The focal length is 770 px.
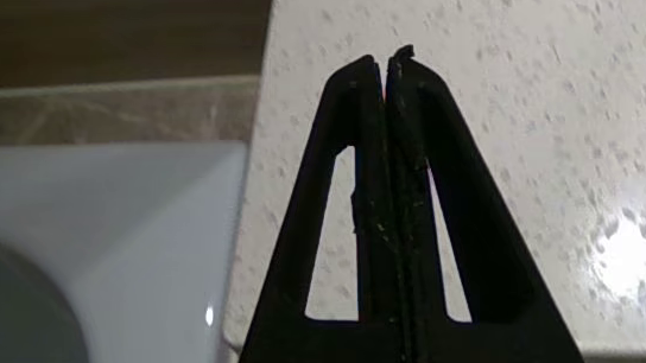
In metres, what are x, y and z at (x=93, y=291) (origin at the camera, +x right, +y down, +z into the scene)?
(-0.170, 0.080, 0.577)

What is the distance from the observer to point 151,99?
2.235 ft

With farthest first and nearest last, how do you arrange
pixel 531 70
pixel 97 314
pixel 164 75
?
pixel 164 75 → pixel 97 314 → pixel 531 70

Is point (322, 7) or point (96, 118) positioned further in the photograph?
point (96, 118)

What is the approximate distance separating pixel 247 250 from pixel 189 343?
24.7 cm

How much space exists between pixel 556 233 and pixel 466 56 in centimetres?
9.0

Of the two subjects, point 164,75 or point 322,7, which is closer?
point 322,7

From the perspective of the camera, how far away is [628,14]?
0.329 m

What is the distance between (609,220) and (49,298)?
479 millimetres

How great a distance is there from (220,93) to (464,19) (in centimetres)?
35.8

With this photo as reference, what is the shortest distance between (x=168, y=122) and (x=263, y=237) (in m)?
0.373

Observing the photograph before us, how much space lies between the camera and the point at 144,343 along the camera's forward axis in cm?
54.6

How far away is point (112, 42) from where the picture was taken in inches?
24.98

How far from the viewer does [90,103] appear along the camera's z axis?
692mm

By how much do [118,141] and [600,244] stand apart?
0.475m

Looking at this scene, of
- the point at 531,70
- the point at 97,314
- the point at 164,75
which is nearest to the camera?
the point at 531,70

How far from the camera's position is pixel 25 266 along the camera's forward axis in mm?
622

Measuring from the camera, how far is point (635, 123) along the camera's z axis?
305 mm

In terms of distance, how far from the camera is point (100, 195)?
24.36 inches

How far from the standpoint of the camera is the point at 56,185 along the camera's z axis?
633mm

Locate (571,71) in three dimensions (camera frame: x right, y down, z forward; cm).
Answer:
(10.4, -4.7, 32.2)

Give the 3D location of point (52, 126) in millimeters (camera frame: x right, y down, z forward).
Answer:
(-243, -50, 688)
